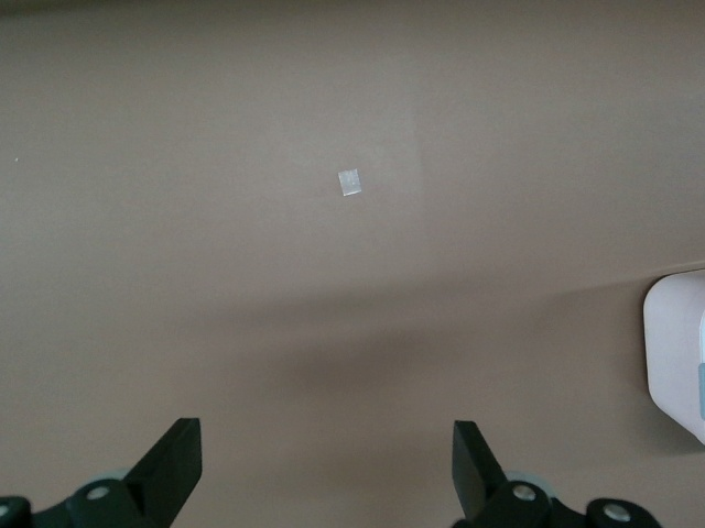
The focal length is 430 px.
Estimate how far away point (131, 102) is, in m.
0.526
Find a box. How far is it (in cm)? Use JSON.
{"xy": [678, 356], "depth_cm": 50.6}
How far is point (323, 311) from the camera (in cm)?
56.7
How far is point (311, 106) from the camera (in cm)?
52.8
